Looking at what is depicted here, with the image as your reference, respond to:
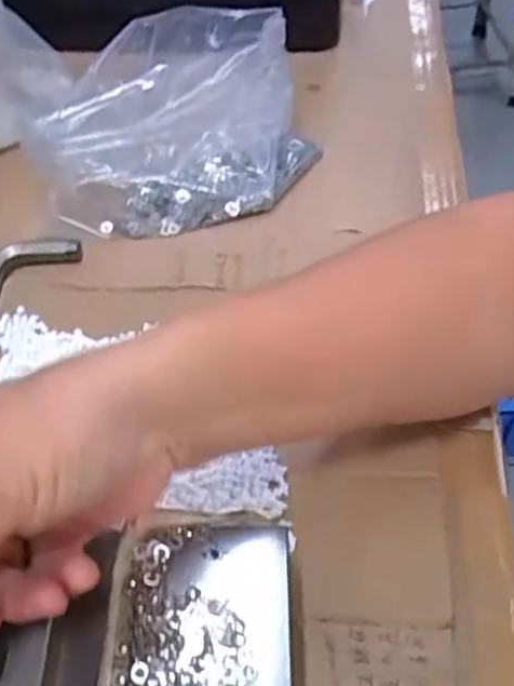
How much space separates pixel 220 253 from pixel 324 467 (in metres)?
0.161

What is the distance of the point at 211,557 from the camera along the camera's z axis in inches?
10.85

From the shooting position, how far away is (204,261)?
0.437m

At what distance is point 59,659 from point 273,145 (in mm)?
335

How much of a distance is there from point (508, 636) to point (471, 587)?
2.4cm

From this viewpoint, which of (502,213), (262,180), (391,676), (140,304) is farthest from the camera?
(262,180)

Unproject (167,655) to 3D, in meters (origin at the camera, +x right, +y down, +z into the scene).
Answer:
(-0.033, 0.115, 0.250)

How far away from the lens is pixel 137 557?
0.901 feet

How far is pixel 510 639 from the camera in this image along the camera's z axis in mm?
290

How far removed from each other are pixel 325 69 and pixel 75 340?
301mm

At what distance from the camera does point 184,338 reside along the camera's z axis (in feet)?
0.786

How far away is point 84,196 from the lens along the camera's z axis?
1.497 ft

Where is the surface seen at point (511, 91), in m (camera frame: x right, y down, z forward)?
(0.569, -0.559, 1.729)

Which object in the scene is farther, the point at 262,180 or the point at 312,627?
the point at 262,180

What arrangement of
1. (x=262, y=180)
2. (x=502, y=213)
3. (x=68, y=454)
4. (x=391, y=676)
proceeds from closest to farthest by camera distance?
(x=68, y=454) → (x=391, y=676) → (x=502, y=213) → (x=262, y=180)

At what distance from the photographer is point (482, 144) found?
1.760m

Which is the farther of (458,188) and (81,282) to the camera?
(458,188)

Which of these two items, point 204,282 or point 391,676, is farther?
point 204,282

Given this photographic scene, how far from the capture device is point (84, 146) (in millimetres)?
423

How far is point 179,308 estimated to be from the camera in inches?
16.17

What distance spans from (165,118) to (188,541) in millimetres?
274

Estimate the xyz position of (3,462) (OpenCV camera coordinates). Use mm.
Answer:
(-76, 36, 207)
